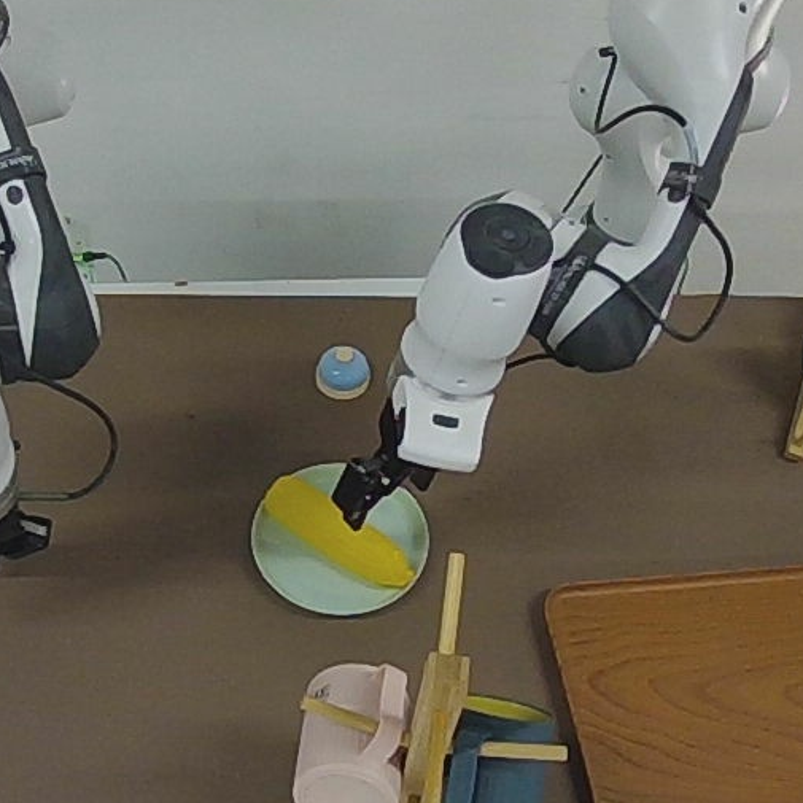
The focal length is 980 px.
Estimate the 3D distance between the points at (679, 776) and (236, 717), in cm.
40.8
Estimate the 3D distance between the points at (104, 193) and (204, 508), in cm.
102.8
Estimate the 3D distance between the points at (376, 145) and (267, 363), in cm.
79.2
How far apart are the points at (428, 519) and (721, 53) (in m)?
0.51
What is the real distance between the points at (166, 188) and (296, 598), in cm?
113.0
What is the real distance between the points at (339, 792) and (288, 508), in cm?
38.2
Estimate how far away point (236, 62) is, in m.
1.65
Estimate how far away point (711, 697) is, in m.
0.93
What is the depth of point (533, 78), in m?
1.69
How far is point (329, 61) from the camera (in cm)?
165.5
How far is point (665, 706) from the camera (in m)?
0.92
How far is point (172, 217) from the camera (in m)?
1.91
